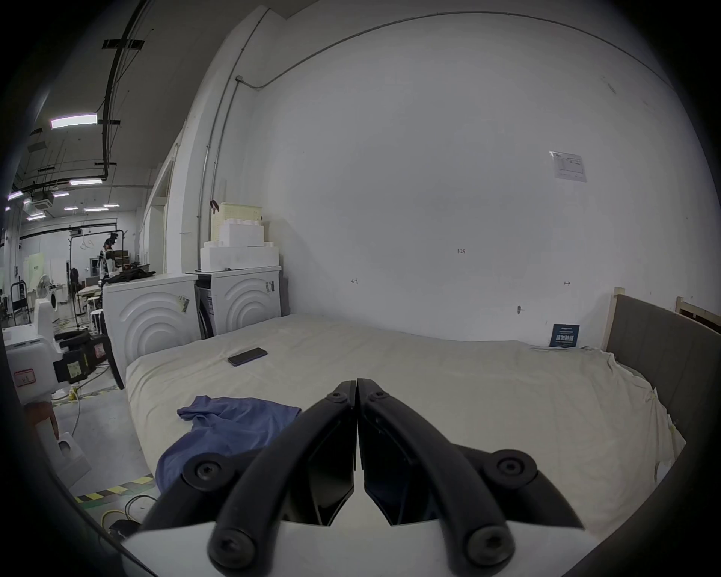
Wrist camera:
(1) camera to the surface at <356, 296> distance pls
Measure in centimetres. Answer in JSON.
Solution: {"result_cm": 138.7}
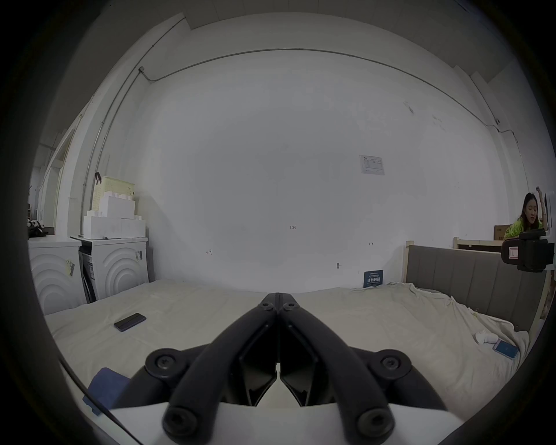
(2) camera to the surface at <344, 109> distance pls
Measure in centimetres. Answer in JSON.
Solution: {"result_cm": 121.0}
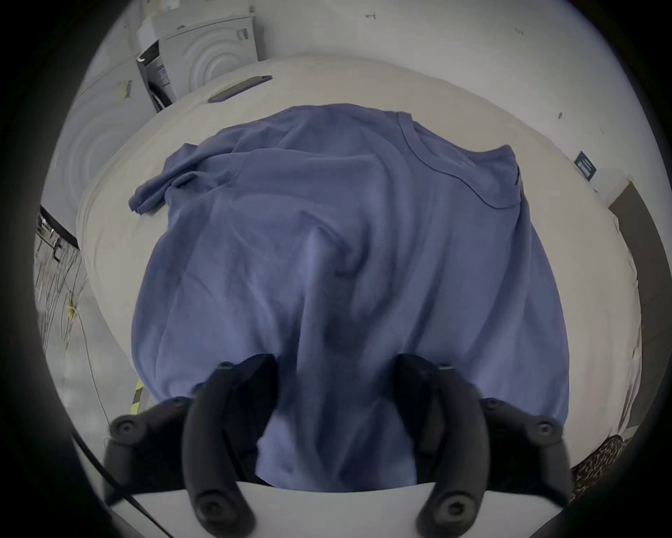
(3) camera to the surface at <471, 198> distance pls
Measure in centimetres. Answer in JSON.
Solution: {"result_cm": 18.0}
